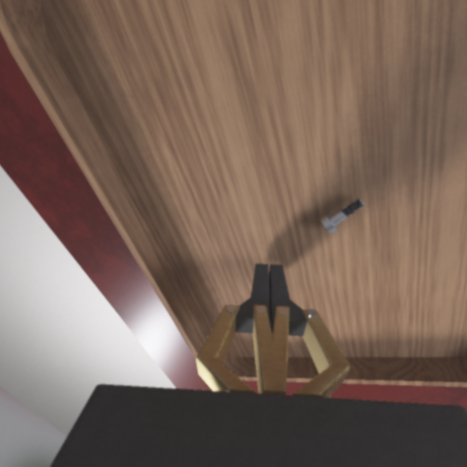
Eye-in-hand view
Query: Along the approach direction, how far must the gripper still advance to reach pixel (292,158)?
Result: 9 mm
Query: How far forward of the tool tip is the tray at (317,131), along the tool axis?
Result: 8 mm
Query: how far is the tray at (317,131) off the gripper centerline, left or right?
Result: Right by 22 mm
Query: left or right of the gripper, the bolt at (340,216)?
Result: Right
